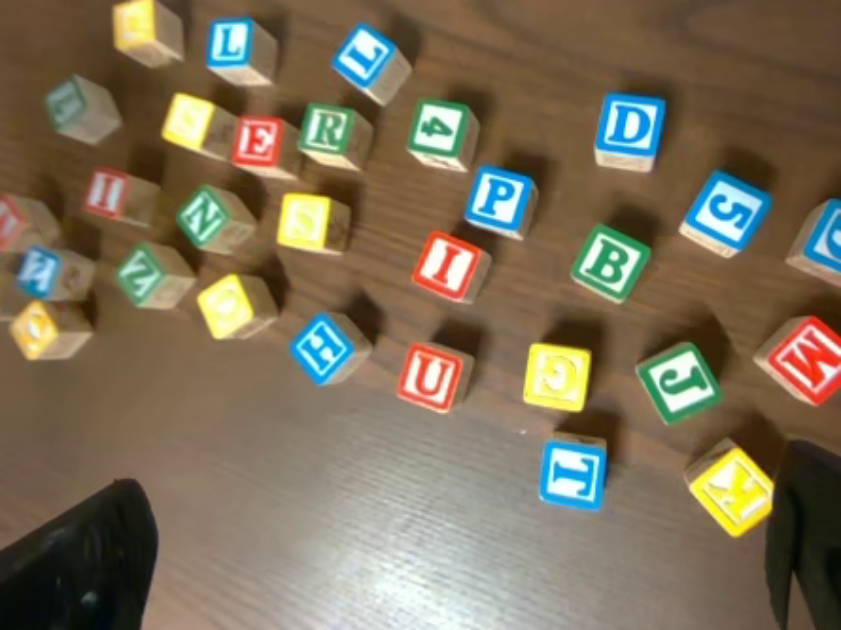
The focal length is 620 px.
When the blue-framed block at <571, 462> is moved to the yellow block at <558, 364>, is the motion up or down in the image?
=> up
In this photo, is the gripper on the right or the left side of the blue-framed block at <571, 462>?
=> left
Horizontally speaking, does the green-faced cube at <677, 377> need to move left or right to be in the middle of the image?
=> left
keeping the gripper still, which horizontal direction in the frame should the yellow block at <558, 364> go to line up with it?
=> left
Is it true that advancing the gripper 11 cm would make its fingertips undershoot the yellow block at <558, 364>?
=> yes
